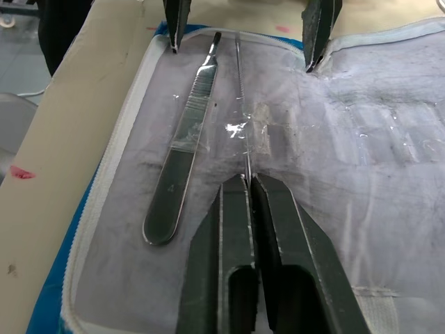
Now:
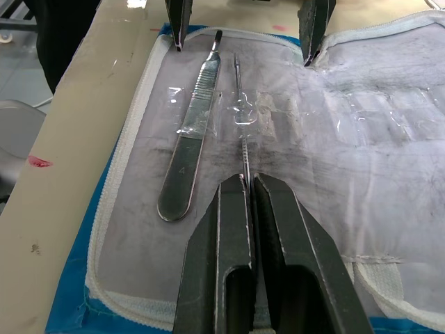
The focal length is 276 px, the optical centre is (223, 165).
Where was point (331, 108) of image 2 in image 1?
[331, 122]
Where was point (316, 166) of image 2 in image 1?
[312, 186]
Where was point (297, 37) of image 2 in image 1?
[300, 40]
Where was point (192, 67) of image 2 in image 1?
[188, 71]
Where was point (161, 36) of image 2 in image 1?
[157, 36]
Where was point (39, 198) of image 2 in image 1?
[20, 213]
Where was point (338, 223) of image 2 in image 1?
hidden
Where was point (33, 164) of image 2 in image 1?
[14, 175]
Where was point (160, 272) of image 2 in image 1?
[141, 301]
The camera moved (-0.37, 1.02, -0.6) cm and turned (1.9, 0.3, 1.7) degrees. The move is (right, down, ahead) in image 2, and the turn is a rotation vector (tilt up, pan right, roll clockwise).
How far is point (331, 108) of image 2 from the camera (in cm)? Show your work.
Match in image 1: (331, 122)
Lens distortion: small
Without the rotation = (331, 122) rotated by (-1.9, -0.3, -1.7) degrees = (328, 128)
Disparity in y = 128 − 108 = 20 px
Pixels from centre = 128 − 165 = -37 px
Depth = (focal length × move down − pixels from centre × move ahead) / disparity = (276 × 1.02 − (-37) × (-0.6)) / 20 = (281.52 − 22.2) / 20 = 259.32 / 20 = 13.0 cm
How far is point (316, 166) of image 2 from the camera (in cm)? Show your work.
Match in image 1: (312, 186)
Lens distortion: small
Without the rotation = (312, 186) rotated by (-1.9, -0.3, -1.7) degrees = (311, 193)
Disparity in y = 193 − 166 = 27 px
Pixels from centre = 193 − 165 = 28 px
Depth = (focal length × move down − pixels from centre × move ahead) / disparity = (276 × 1.02 − 28 × (-0.6)) / 27 = (281.52 − (-16.8)) / 27 = 298.32 / 27 = 11.0 cm
